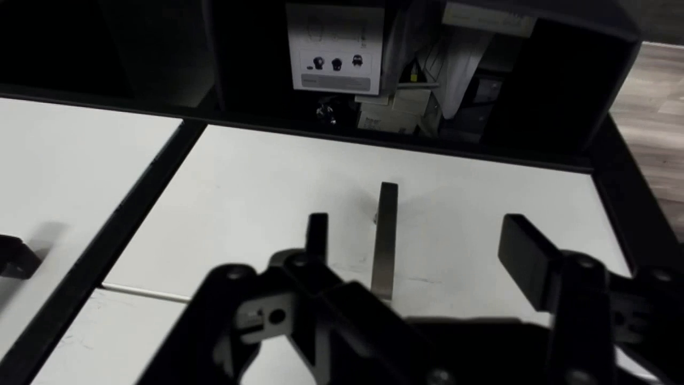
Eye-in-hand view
Determine whether pixel 135,134 is positioned farther from the camera than pixel 482,125.
A: Yes
B: No
=> B: No
Along the viewing direction, how far away is pixel 84,316?
A: 113.5 centimetres
B: 66.2 centimetres
C: 38.7 centimetres
D: 22.6 centimetres
=> D: 22.6 centimetres
in the picture how much farther away pixel 161,91 is than pixel 7,119
A: 44.6 centimetres
B: 157.2 centimetres
C: 23.7 centimetres
D: 83.7 centimetres
=> A: 44.6 centimetres
